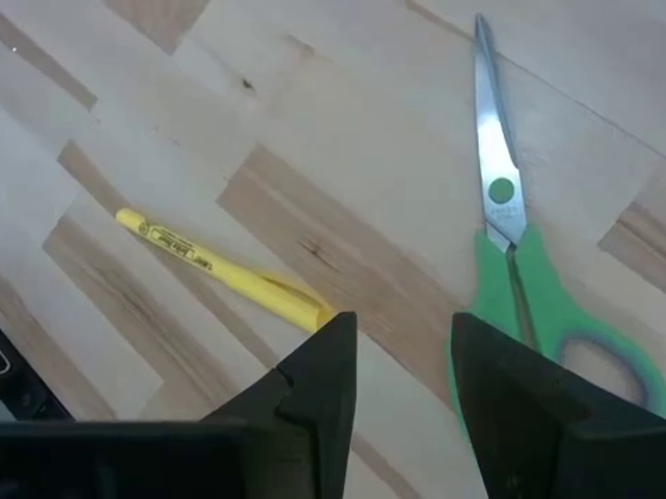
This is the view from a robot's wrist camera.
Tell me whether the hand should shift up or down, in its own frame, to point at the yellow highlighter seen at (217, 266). down
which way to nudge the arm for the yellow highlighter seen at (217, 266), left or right left
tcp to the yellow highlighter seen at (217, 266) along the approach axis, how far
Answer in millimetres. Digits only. 105
